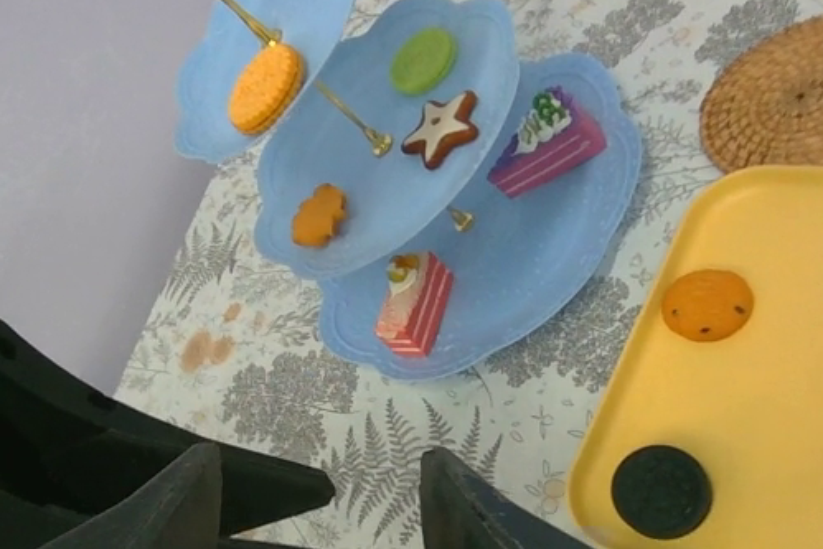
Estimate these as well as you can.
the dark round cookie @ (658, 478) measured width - 5 centimeters
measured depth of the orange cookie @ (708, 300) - 37 centimeters
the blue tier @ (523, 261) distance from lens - 47 centimeters
